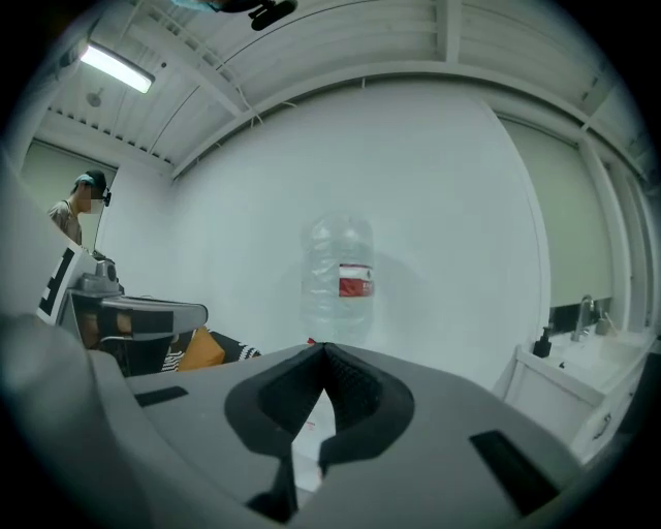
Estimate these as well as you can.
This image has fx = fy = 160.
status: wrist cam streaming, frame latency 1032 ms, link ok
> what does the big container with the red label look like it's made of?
it looks like it's made of clear plastic.
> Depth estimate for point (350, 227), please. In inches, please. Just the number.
19.3
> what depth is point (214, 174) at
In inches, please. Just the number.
52.8
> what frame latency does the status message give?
the frame latency is 1032 ms.
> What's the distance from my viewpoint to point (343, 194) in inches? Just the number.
31.0
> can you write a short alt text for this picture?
a fisheye view past a gripper's jaws of a big clear bottle in front of a white wall, with a person off to the left.
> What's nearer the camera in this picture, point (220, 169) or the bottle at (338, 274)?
bottle at (338, 274)
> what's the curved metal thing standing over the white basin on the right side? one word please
faucet
